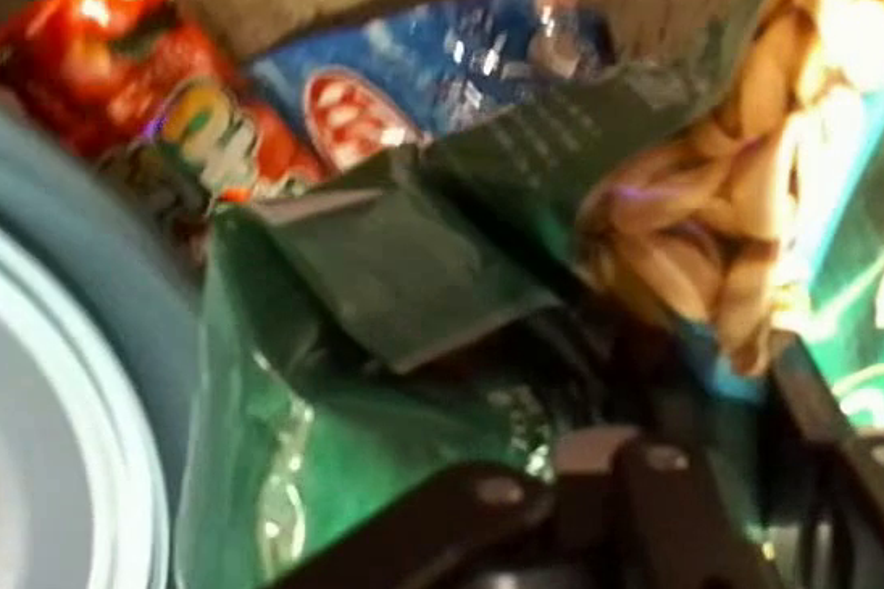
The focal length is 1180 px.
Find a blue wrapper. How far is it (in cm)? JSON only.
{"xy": [387, 83], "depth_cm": 35.3}
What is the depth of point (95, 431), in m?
0.312
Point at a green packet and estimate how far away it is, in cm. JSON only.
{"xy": [781, 183], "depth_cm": 14.5}
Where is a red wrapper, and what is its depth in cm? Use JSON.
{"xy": [100, 58], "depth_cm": 30.8}
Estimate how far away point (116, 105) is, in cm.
31.0
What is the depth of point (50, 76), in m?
0.305
